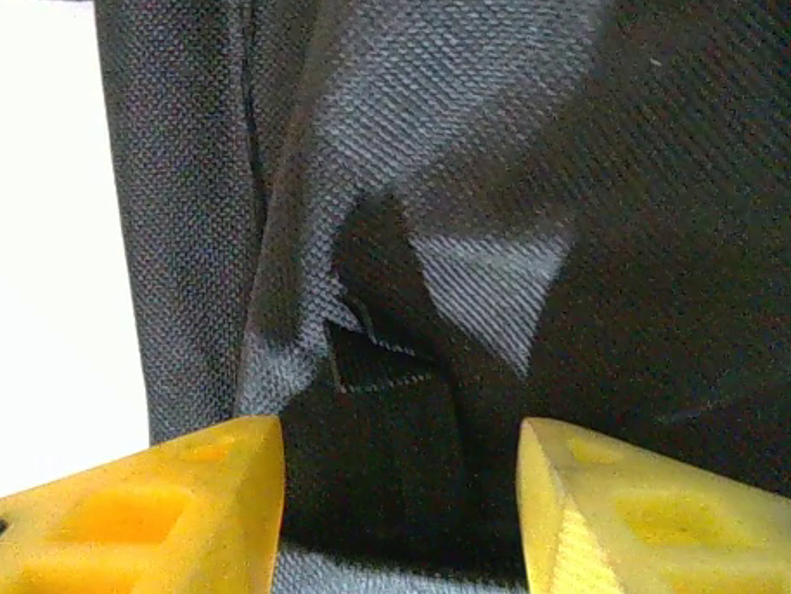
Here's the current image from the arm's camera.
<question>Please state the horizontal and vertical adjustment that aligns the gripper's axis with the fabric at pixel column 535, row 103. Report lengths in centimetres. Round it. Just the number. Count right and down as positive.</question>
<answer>2, -5</answer>
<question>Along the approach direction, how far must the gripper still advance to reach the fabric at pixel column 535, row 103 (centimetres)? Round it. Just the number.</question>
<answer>1</answer>
